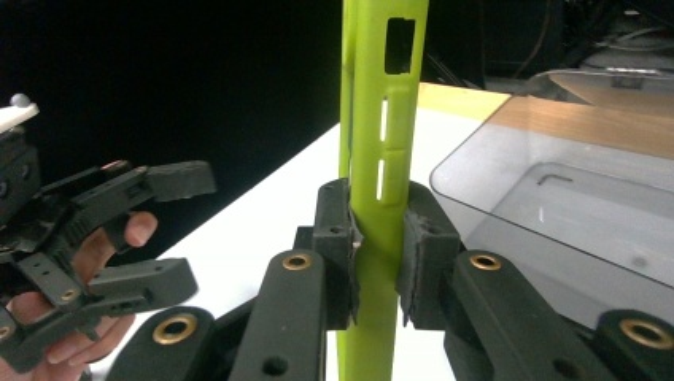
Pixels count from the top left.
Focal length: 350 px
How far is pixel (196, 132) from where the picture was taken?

about 32.8 inches

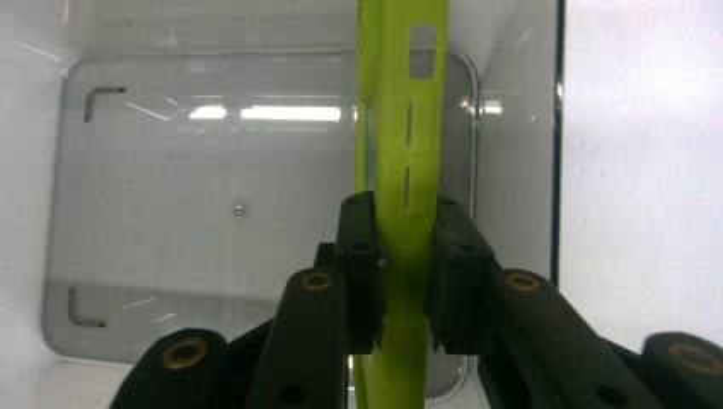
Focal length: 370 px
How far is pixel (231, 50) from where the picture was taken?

about 7.6 inches

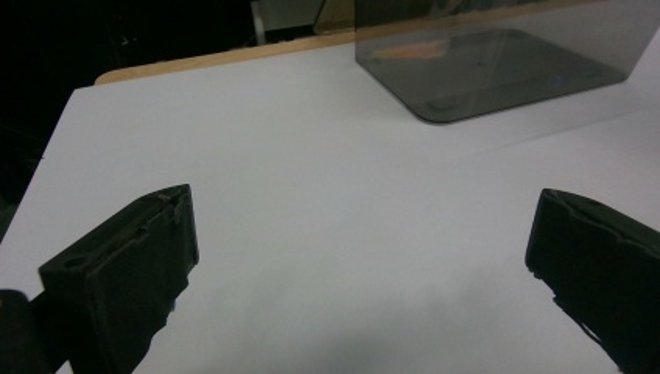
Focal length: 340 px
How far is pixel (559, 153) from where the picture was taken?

about 9.4 inches

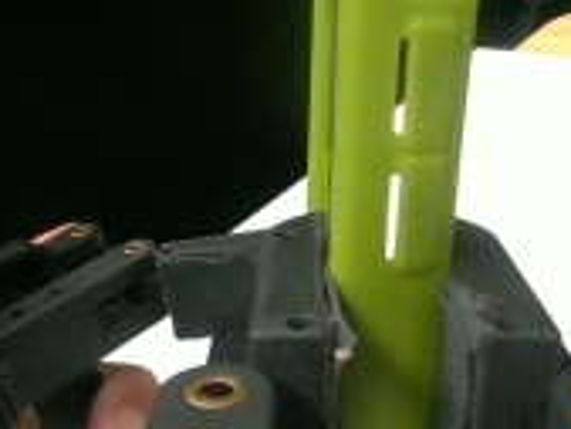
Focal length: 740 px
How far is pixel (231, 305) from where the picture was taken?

about 7.0 inches

